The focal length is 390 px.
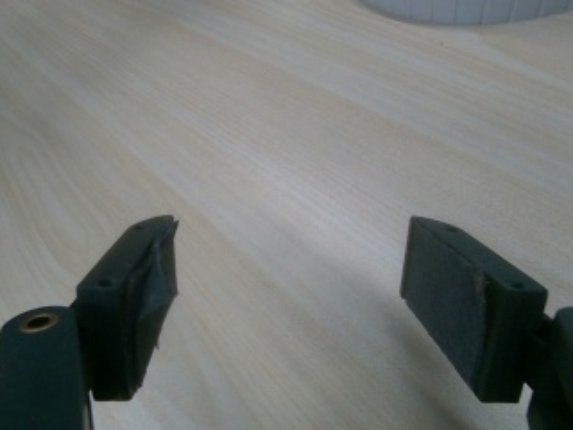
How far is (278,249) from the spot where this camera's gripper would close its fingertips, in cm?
4.0

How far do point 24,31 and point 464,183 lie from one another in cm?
35.1

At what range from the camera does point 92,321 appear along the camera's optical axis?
64mm

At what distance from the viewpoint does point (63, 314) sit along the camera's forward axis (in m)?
0.064

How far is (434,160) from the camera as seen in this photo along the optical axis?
0.503ft

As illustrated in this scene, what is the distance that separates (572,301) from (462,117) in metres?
0.076

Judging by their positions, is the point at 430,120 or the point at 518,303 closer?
the point at 518,303

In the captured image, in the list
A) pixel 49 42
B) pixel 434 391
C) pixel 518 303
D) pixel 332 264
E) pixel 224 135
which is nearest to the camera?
pixel 518 303

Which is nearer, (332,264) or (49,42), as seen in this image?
(332,264)

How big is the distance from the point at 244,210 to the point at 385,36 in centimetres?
10.9

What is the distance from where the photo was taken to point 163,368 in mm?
141

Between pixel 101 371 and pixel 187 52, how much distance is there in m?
0.204

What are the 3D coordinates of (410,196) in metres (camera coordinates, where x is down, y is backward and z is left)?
(-0.007, -0.149, -0.046)

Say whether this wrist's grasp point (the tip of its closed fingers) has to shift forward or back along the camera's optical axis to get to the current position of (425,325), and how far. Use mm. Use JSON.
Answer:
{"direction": "back", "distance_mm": 18}

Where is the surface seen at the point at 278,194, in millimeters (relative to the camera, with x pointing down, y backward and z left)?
(-9, -164, 4)

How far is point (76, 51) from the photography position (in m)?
0.264

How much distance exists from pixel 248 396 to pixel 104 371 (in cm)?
7.3

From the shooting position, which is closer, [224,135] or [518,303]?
[518,303]

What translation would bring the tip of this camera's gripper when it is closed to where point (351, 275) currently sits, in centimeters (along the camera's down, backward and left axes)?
(1.5, -2.8, -2.4)

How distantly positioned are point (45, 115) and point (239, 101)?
137 mm

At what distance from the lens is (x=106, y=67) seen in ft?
0.799

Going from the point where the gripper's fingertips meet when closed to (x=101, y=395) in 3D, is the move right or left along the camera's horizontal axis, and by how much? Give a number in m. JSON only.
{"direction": "left", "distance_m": 0.033}

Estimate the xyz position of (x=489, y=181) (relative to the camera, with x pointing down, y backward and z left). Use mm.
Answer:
(-12, -144, -72)

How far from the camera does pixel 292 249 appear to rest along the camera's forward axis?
151 mm

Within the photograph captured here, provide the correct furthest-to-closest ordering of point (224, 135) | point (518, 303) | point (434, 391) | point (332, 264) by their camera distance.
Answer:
point (224, 135) → point (332, 264) → point (434, 391) → point (518, 303)

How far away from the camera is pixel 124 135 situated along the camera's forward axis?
20.7cm

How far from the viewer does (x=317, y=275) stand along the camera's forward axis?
0.143 metres
